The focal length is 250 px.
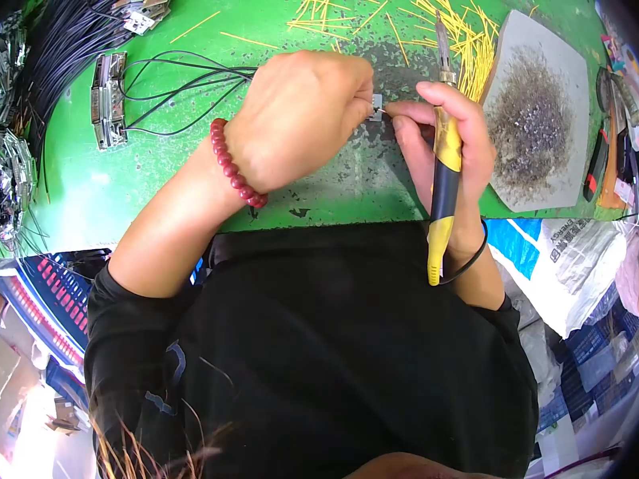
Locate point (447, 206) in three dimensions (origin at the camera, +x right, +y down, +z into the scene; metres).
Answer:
(0.089, -0.023, 0.154)

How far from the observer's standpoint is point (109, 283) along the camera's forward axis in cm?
15.8

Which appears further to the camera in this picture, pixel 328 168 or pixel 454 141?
pixel 328 168

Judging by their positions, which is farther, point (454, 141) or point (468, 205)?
point (468, 205)

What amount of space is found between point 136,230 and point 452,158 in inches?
9.43

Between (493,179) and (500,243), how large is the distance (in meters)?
0.564

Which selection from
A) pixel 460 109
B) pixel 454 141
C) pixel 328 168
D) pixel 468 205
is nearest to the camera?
pixel 460 109

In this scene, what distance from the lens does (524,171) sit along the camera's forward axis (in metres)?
0.208

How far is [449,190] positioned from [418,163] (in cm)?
3.3

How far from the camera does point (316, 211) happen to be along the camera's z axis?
0.240 meters

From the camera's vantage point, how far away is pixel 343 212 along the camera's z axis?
0.798 feet

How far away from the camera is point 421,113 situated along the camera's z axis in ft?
0.497

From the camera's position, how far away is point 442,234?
16.1 cm

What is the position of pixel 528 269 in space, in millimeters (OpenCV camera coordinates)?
(580, 77, 492)

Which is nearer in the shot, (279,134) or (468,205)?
(279,134)

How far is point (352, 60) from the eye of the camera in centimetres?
11.6

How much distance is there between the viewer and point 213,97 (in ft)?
0.558

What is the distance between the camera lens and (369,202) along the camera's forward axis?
0.238 meters

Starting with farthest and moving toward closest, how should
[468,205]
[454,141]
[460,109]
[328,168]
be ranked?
[328,168] > [468,205] > [454,141] > [460,109]

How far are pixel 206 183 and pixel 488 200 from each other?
0.959 feet

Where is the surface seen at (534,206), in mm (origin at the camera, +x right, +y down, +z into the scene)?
(295, -47, 235)

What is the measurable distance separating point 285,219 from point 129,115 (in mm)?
200

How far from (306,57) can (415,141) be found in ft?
0.322
